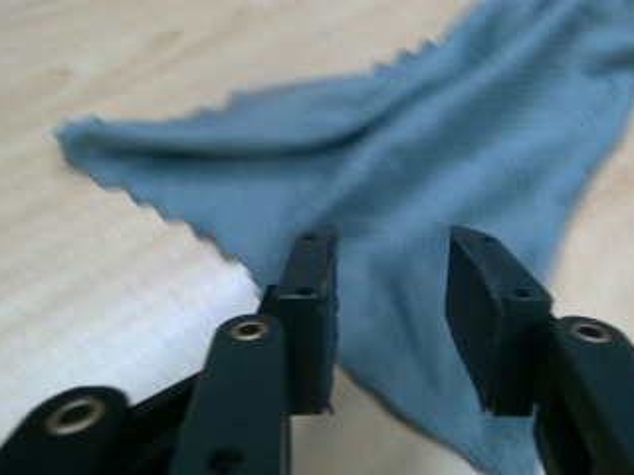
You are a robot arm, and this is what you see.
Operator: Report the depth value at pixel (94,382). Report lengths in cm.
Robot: ~12.4 centimetres
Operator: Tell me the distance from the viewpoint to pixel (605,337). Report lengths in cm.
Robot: ~6.4 centimetres
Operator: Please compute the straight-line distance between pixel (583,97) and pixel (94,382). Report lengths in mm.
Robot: ~212 millimetres
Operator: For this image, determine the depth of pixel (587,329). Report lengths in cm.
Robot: ~6.7 centimetres
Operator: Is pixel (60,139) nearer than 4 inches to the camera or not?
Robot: No
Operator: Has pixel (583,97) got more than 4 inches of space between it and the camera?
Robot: Yes
